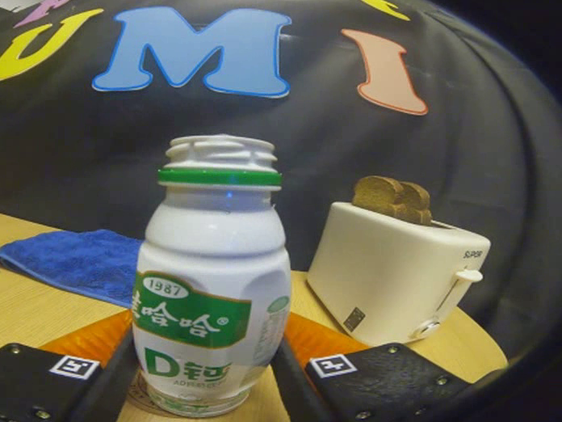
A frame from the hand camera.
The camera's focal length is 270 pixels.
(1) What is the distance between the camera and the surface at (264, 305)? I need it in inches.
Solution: 3.4 in.
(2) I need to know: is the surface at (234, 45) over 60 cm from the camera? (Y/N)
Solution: N.
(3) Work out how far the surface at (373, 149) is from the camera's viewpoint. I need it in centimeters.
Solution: 50.0 cm.
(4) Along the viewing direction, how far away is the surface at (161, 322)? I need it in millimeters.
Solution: 76 mm.
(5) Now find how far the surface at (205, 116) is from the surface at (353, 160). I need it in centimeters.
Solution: 29.2 cm.
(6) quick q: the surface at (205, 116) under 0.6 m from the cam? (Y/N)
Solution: Y.
